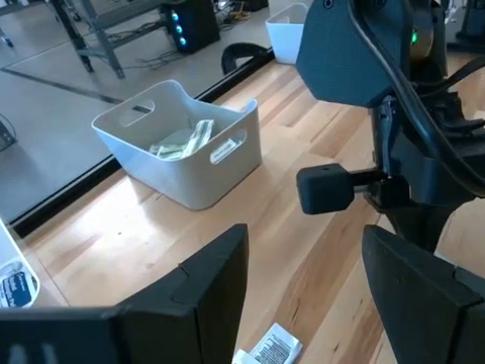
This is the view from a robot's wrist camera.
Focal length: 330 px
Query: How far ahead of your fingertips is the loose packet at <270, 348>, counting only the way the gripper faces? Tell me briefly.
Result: Around 0.100 m to go.
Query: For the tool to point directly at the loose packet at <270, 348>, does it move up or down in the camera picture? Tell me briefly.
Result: Down from the camera's view.
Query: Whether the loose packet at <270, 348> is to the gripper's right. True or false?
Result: False.
